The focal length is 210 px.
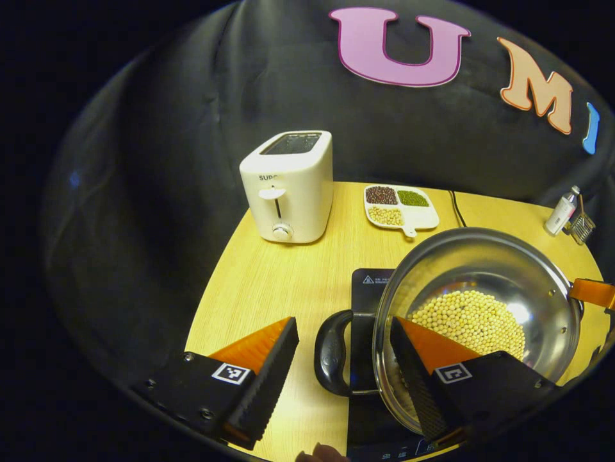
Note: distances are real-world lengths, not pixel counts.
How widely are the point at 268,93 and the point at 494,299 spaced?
2.019 ft

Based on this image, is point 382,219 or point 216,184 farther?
point 216,184

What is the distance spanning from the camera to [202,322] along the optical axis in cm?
23.0

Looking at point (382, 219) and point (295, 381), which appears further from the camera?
point (382, 219)

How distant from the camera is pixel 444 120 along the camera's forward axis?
32.6 cm

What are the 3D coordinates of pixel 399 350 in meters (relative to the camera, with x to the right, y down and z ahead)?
(0.056, 0.089, 0.102)

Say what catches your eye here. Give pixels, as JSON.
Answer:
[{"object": "black glass induction cooktop", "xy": [369, 285]}]

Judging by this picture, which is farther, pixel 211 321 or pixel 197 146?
pixel 197 146

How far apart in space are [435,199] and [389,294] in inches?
15.29

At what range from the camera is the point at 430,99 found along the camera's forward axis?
29.8cm

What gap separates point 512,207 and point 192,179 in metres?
1.021

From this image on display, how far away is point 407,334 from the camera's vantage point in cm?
10.1

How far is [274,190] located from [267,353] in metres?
0.224

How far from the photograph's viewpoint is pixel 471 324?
14.7 centimetres

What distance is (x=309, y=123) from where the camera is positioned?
1.411 ft

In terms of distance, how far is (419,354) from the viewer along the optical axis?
7.7cm

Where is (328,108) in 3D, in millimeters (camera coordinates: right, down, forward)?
(34, -317, 390)

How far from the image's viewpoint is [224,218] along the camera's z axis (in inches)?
27.93
